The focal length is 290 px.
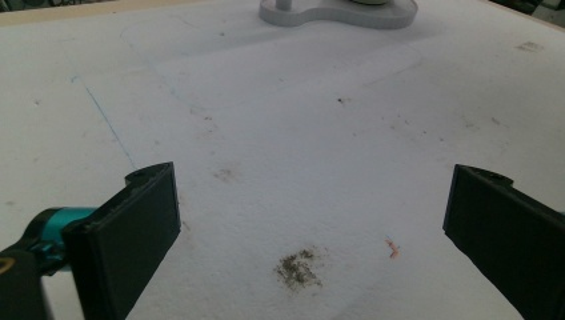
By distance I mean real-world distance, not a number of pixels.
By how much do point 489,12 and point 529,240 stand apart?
24.33 inches

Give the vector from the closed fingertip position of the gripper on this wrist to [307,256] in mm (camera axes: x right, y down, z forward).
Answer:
(3, 44, 40)

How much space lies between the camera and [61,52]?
264mm

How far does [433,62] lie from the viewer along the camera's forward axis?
364mm

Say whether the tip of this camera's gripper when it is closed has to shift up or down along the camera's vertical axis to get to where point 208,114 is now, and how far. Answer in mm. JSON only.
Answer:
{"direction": "up", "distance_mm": 44}

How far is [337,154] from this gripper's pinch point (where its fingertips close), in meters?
0.107

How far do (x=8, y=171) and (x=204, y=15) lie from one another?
0.284 m

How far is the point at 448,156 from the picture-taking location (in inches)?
9.06

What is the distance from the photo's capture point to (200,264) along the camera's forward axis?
143 millimetres

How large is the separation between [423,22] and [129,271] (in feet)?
1.755

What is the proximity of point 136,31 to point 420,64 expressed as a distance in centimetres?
33.2

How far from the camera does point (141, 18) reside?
339mm

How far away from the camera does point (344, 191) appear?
0.622 feet

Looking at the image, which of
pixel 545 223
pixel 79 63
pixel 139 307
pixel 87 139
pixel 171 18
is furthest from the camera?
pixel 171 18

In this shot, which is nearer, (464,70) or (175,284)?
(175,284)

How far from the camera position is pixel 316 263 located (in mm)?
152

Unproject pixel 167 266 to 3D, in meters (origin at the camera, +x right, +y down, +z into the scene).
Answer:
(-0.056, 0.051, 0.140)

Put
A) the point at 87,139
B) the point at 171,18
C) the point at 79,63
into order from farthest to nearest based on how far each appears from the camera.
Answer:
the point at 171,18, the point at 79,63, the point at 87,139

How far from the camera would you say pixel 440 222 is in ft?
0.597

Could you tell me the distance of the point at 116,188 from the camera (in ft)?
0.550

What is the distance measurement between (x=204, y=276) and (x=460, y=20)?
557 mm

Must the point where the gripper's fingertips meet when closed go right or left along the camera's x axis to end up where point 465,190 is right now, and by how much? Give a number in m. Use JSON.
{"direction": "right", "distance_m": 0.047}

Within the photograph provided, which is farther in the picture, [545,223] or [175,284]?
[175,284]

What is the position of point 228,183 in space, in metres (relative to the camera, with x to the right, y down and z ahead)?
(-0.034, 0.014, 0.182)

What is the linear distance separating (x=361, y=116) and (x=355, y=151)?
4.9 cm

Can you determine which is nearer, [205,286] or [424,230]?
[205,286]

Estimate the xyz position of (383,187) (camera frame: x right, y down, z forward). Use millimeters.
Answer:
(68, 18, 197)
